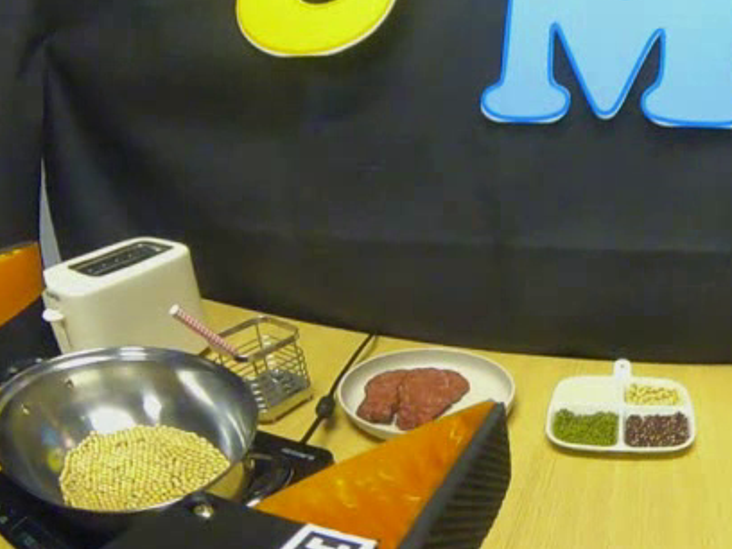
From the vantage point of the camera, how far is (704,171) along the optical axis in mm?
585

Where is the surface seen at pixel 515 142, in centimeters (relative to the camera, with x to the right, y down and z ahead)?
(18.5, -18.8, 68.8)

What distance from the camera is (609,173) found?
0.644 meters

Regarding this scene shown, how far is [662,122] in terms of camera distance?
0.590 m

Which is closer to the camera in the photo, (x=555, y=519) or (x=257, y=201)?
(x=555, y=519)

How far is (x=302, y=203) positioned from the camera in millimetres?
873

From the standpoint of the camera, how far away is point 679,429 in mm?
522

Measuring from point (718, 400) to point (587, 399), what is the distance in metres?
0.158

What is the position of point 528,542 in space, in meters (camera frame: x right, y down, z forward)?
(0.106, 0.264, 0.440)

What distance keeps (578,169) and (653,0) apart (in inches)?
10.17

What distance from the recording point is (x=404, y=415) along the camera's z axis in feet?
2.045

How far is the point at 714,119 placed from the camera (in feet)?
1.822

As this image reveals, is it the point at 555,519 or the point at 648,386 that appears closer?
the point at 555,519

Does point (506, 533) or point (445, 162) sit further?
point (445, 162)

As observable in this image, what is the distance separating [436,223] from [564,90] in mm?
264

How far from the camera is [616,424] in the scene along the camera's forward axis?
55.7 cm

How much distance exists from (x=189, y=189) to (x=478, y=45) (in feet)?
1.899
